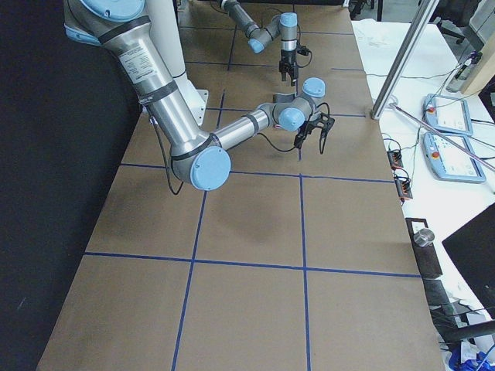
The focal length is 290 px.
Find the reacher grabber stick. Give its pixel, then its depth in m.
(393, 102), 1.649 m
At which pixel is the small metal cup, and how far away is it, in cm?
(425, 237), 108.4 cm
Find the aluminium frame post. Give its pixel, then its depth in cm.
(423, 15), 102.6 cm
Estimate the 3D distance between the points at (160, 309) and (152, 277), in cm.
11.0
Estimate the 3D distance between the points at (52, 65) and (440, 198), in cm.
160.0
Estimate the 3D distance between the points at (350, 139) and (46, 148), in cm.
122.5
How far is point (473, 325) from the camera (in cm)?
96.6
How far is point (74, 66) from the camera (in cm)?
100.3
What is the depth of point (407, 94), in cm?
171.1
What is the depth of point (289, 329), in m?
0.895
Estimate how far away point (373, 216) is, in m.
1.124
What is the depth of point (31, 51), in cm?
79.9
